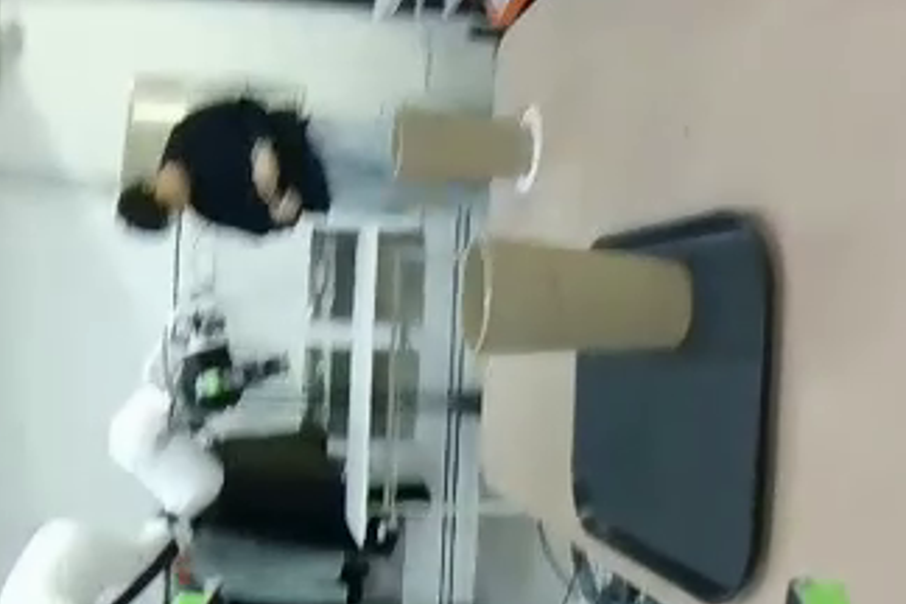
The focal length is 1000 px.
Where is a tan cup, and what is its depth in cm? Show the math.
Position in the image: (532, 295)
Endpoints: (462, 296), (692, 296)
Size in pixels = 692 - 462 = 230 px
True size ~ 16.9 cm
Depth = focal length * true size / size in pixels = 1000 * 16.9 / 230 = 73.5 cm
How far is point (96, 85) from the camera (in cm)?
442.5
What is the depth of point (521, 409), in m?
1.156
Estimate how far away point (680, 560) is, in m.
0.711
